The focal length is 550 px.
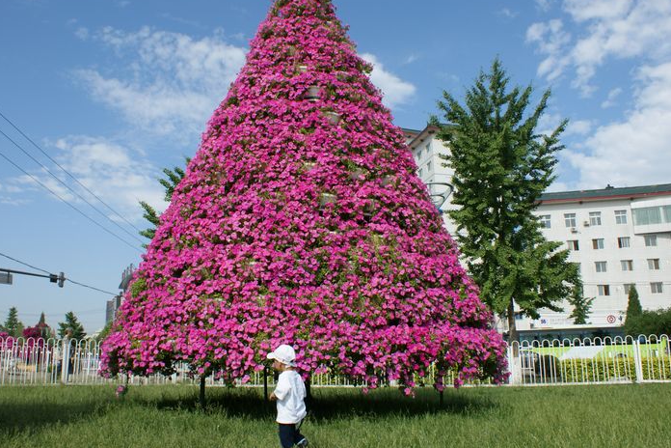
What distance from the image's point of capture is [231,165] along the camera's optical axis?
347 inches

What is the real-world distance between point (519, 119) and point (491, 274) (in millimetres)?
6248

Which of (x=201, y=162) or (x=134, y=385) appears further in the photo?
(x=134, y=385)

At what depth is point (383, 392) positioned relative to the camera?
43.6 feet

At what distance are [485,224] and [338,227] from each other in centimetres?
1420

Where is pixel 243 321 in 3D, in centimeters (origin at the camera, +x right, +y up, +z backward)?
(-127, -134, -766)

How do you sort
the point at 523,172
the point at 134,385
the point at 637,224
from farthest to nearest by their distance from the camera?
1. the point at 637,224
2. the point at 523,172
3. the point at 134,385

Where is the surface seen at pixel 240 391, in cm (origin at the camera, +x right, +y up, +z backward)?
(-232, -408, -1356)

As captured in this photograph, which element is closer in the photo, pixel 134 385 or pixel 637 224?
pixel 134 385

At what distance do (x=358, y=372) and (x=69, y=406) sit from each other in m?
5.92

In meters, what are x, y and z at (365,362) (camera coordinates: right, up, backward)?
(0.41, -1.89, -7.65)

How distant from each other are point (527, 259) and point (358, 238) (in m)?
14.1

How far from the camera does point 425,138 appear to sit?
59.1 metres

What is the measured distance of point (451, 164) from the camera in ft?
71.5

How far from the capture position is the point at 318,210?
8.49m

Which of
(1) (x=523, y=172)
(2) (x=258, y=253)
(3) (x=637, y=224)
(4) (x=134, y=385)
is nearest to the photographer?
(2) (x=258, y=253)

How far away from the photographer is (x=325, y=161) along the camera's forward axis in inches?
339

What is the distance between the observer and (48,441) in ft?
21.6

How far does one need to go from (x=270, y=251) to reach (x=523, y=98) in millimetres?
16923

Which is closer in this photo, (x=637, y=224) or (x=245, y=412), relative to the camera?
(x=245, y=412)

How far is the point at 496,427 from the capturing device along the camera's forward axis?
7851mm

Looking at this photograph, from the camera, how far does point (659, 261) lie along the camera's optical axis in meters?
55.7

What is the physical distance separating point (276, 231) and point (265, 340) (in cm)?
164
